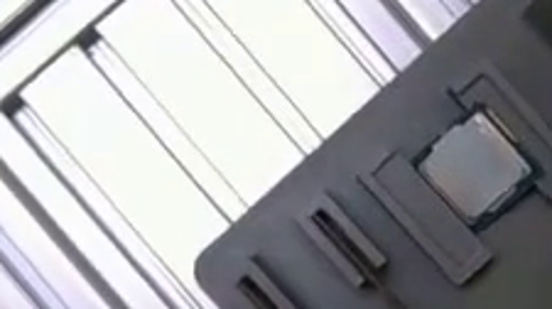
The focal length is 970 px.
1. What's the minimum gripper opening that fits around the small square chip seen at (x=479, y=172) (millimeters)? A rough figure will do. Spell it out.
Thirty-three millimetres
